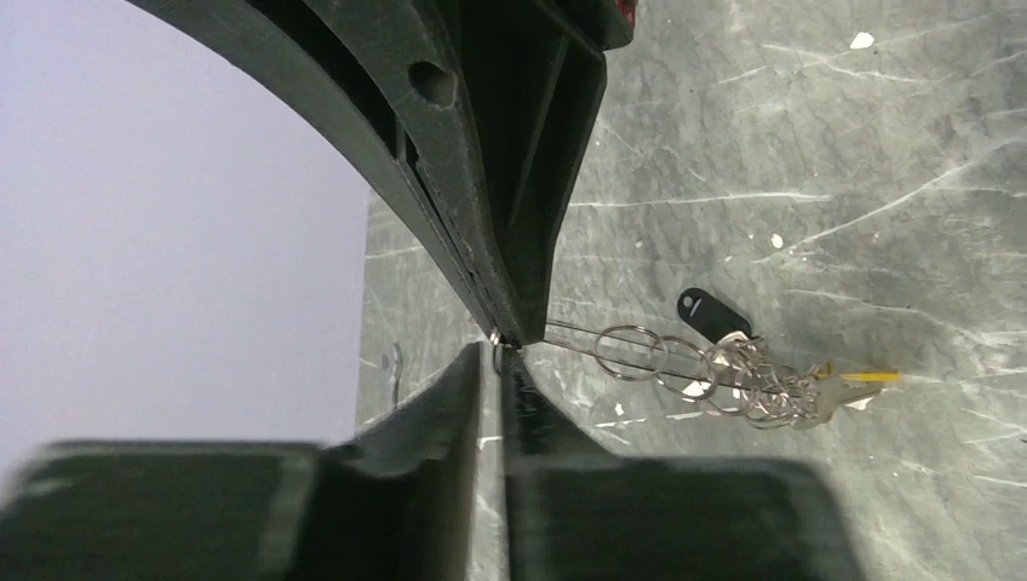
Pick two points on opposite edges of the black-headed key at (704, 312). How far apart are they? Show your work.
Actual size ≈ 3.9 cm
Opposite edges: (679, 295), (732, 332)
Apparent size = √((732 − 679)² + (332 − 295)²) = 65 px
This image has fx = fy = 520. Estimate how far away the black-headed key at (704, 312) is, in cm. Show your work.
Depth = focal length × actual size / apparent size = 520 × 3.9 / 65 = 31.2 cm
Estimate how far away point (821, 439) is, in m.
0.24
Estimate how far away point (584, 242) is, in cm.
39.8
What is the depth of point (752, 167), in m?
0.30
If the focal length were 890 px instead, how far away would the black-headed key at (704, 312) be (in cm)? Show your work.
Depth = focal length × actual size / apparent size = 890 × 3.9 / 65 = 53.4 cm
